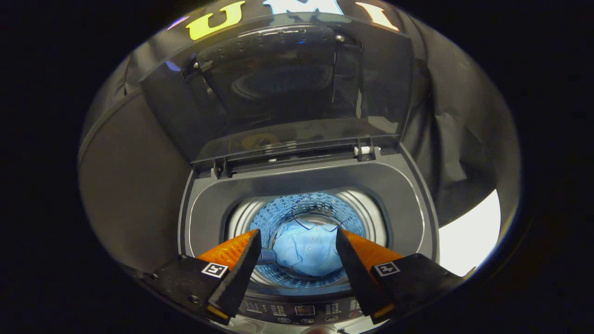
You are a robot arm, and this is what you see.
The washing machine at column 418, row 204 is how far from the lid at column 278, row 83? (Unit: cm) 23.3 cm
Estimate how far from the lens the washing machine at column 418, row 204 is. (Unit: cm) 14.3 cm
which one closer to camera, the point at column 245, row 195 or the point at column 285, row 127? the point at column 285, row 127
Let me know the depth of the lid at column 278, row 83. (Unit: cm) 14.1 cm
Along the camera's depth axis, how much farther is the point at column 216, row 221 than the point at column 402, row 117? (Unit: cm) 7.0 cm
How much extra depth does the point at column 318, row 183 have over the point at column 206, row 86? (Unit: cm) 9.2 cm
